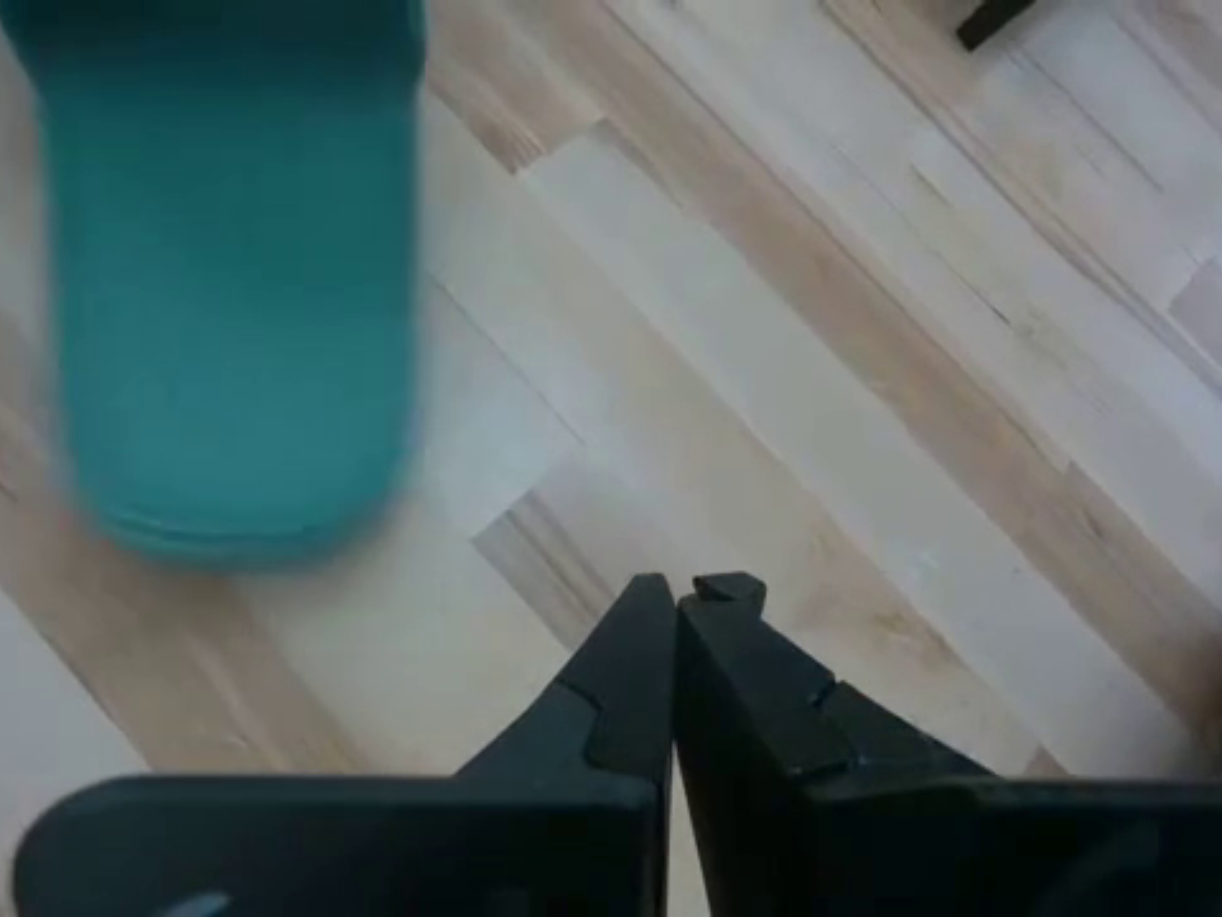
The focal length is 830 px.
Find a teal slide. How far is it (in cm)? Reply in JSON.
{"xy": [227, 126], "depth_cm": 22.5}
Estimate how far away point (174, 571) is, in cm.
20.1
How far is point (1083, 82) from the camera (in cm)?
35.2
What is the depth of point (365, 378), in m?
0.23
